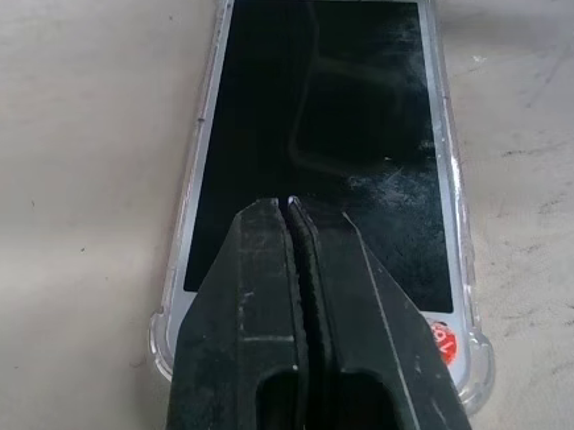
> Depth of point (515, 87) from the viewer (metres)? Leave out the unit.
0.13
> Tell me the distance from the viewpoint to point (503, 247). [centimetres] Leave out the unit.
11
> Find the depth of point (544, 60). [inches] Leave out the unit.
5
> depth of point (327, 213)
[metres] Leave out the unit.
0.10
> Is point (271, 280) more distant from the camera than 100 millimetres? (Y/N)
N
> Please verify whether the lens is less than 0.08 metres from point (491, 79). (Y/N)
N
